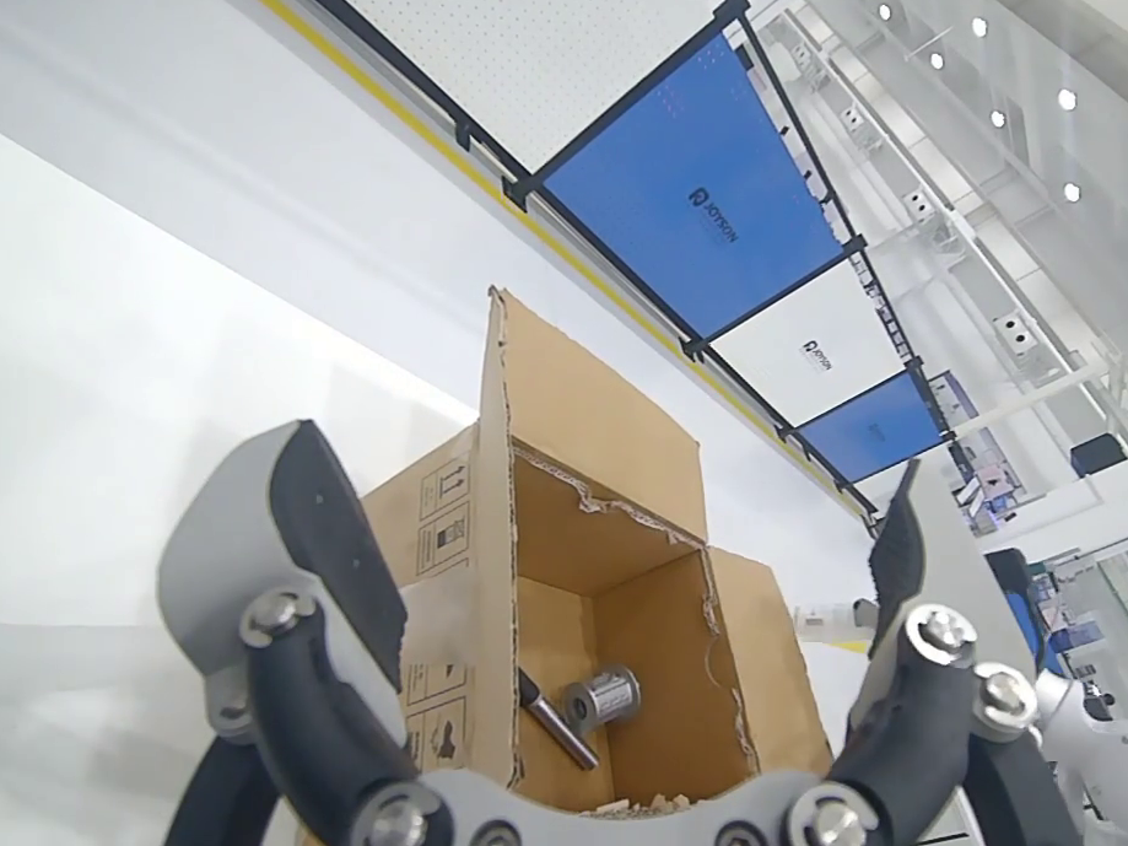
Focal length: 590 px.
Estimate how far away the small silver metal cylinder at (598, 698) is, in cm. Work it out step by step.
Actual size ≈ 7.3 cm
Opposite edges: (565, 712), (638, 684)
Apparent size = √((638 - 565)² + (712 - 684)²) = 78 px
Depth = focal length · actual size / apparent size = 590 · 7.3 / 78 = 55.2 cm
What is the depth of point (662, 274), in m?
2.962
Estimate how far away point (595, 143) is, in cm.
237.5
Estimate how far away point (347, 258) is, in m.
1.533
